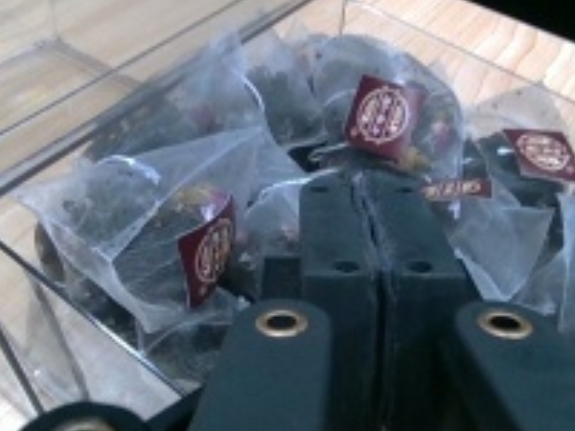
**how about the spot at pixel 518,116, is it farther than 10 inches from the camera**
No

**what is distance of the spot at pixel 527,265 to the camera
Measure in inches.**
5.9 inches

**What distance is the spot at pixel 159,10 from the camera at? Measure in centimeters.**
28.7 centimeters

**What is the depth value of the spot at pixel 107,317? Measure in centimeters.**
13.5 centimeters

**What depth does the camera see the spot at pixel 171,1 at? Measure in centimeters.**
27.9 centimeters

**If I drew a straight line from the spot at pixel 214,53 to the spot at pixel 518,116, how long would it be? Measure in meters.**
0.096 meters

